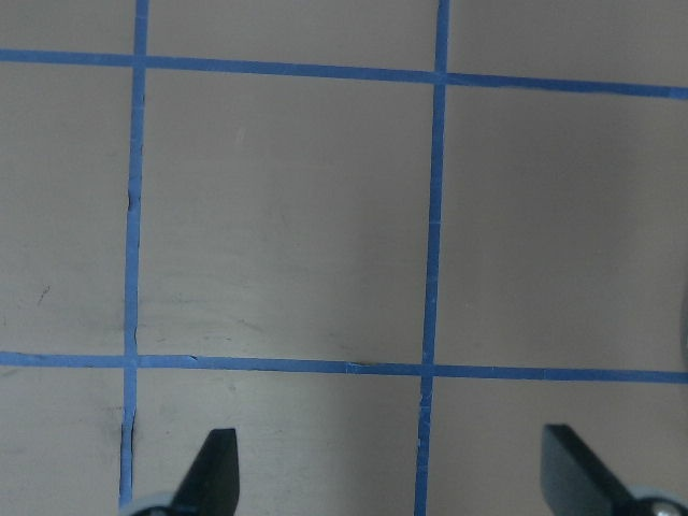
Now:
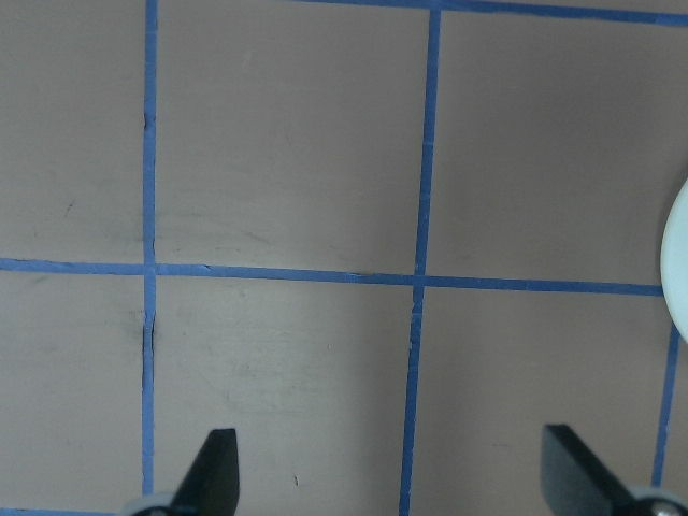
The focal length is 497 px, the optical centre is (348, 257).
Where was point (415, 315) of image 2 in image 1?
[423, 409]
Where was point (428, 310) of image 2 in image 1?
[437, 402]
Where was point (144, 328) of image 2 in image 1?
[123, 426]
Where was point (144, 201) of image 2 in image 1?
[126, 287]
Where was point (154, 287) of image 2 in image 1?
[135, 381]
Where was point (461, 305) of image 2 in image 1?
[473, 397]
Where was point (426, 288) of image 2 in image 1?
[434, 379]
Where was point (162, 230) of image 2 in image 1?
[146, 318]
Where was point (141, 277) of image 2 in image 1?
[121, 370]
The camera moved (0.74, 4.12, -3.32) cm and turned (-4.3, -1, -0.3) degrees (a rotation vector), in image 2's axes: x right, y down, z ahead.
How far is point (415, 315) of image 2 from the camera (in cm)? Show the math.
Match in image 1: (423, 409)
Lens distortion: small
Corrected for the turn = (423, 409) rotated by (4.3, 1, 0.3) degrees = (430, 370)
Disparity in y = 370 - 315 = 55 px
Pixels from centre = 370 - 257 = 113 px
Depth = (focal length * move down - pixels from centre * move ahead) / disparity = (497 * 4.12 - 113 * (-3.32)) / 55 = (2047.64 - (-375.16)) / 55 = 2422.8 / 55 = 44.1 cm
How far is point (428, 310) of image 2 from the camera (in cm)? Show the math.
Match in image 1: (437, 402)
Lens distortion: small
Corrected for the turn = (437, 402) rotated by (4.3, 1, 0.3) degrees = (444, 363)
Disparity in y = 363 - 310 = 53 px
Pixels from centre = 363 - 257 = 106 px
Depth = (focal length * move down - pixels from centre * move ahead) / disparity = (497 * 4.12 - 106 * (-3.32)) / 53 = (2047.64 - (-351.92)) / 53 = 2399.56 / 53 = 45.3 cm
